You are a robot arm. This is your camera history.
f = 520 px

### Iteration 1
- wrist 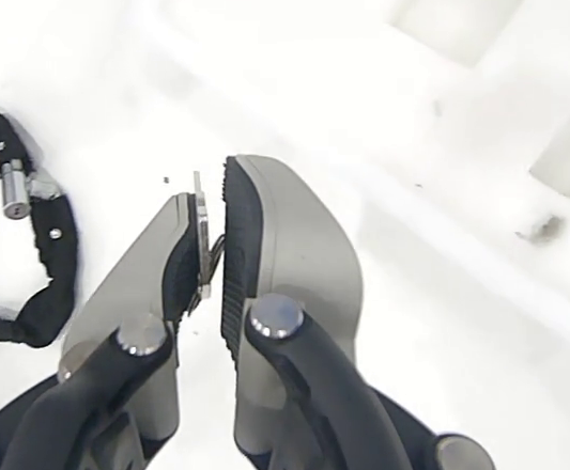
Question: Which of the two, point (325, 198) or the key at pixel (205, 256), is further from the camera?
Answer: point (325, 198)

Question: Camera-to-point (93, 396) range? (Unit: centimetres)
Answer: 7.6 cm

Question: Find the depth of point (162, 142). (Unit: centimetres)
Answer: 34.3 cm

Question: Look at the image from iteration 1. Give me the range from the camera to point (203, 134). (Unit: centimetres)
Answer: 33.1 cm


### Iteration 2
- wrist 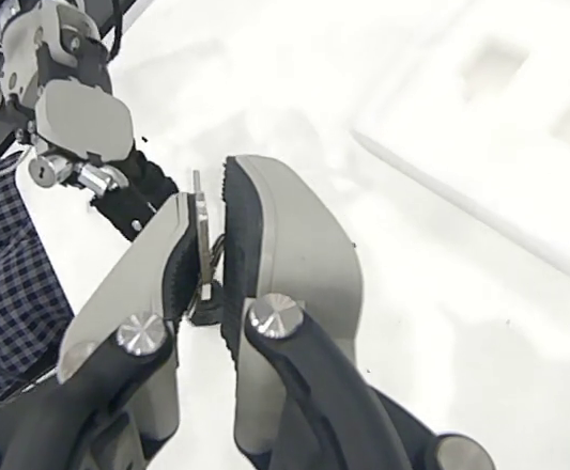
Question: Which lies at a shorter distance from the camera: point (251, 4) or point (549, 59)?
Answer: point (549, 59)

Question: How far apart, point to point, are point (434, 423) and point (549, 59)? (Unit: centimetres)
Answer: 29.8 cm

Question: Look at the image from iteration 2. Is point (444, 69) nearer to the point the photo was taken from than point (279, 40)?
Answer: yes

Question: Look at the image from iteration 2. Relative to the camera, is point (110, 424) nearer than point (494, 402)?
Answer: yes

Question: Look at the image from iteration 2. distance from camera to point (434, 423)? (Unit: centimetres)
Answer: 40.7 cm

